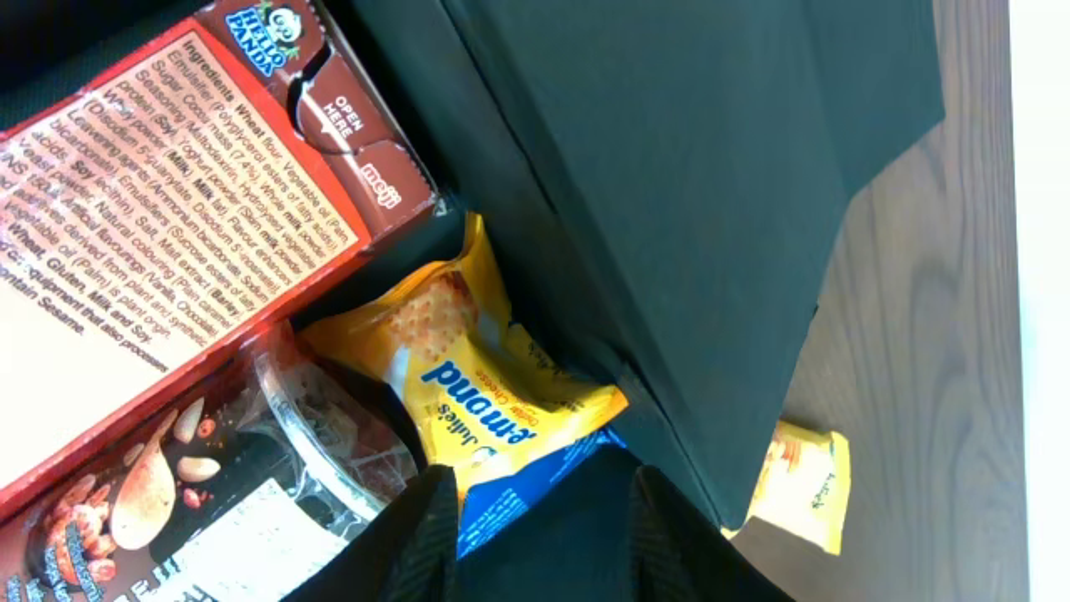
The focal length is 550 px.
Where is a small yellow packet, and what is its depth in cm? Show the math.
Pixel: (805, 482)
Edges: (793, 532), (826, 434)
Size in the image = √((826 − 793)² + (532 − 434)²) = 103 px
True size ≈ 5.6 cm
Distance = focal length × true size / size in the image = 550 × 5.6 / 103 = 29.9 cm
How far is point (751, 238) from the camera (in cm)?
17.9
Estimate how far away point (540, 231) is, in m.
0.125
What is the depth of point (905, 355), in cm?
33.6
